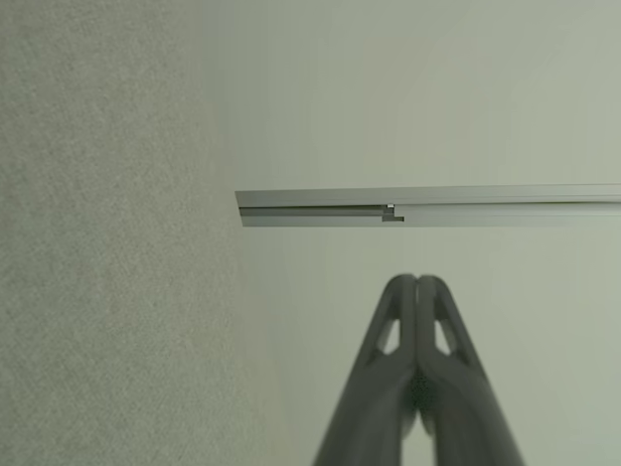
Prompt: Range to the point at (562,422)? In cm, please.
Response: 88.4

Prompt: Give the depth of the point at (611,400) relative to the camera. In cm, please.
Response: 84.0

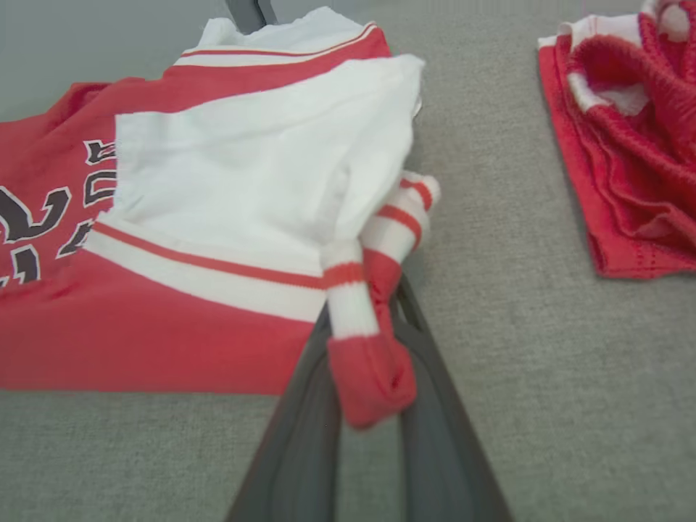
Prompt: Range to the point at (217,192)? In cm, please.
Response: 14.7

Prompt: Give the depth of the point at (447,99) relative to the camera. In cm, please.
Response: 19.2

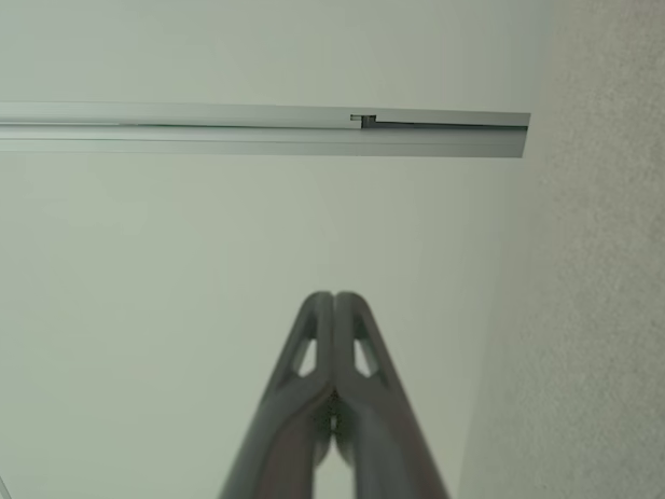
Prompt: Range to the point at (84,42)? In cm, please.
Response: 69.7

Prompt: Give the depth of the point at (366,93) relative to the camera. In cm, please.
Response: 71.6

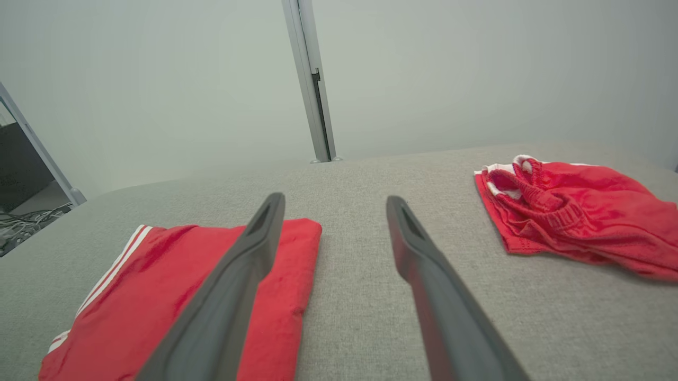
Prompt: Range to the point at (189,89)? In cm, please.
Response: 73.6

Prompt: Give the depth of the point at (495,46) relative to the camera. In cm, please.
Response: 60.2

